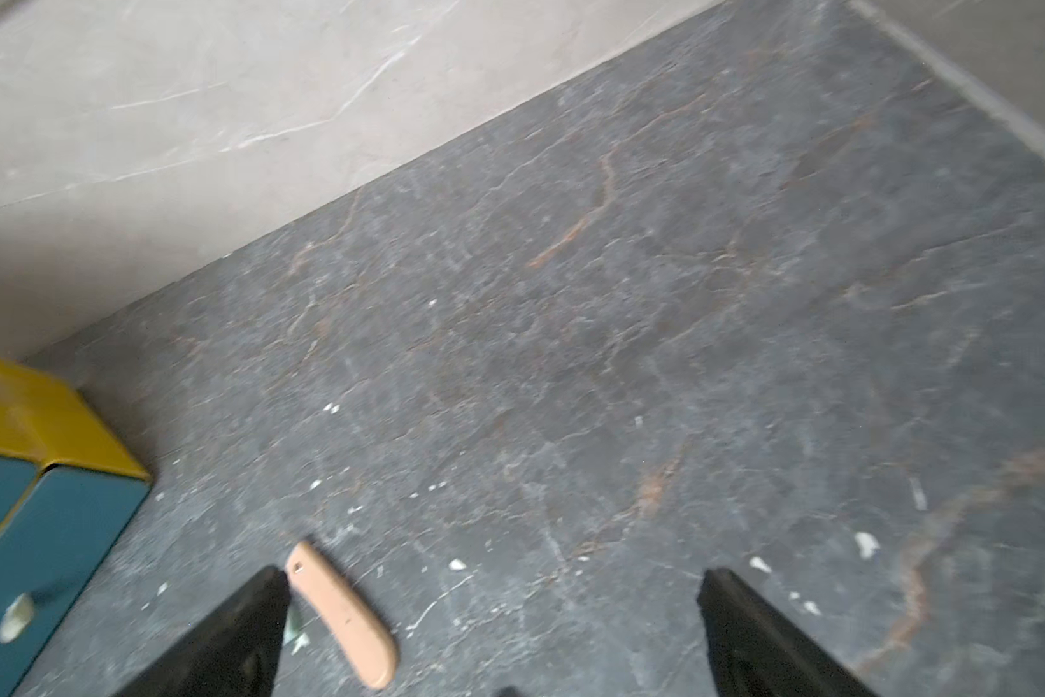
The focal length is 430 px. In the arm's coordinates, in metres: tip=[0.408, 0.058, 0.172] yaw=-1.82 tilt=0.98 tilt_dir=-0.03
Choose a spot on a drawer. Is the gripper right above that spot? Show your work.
Drawer: at (41, 559)
Where the gripper would land: (595, 586)
Gap right in the picture ≈ -0.370 m
Gap up in the picture ≈ 0.012 m
Picture right, in the arm's axes = (cos(yaw), sin(yaw)) = (cos(-1.82), sin(-1.82)) = (-0.247, -0.969)
Picture up, in the arm's axes = (-sin(yaw), cos(yaw)) = (0.969, -0.247)
Move = gap right * picture right + gap up * picture up = -0.370 * (-0.247, -0.969) + 0.012 * (0.969, -0.247) = (0.103, 0.356) m
Target = tip + move = (0.408, 0.058) + (0.103, 0.356) = (0.511, 0.414) m
Distance to move = sqrt(0.103^2 + 0.356^2) = 0.371 m
Lined up (within 0.02 m)? 0.371 >= 0.02, so no
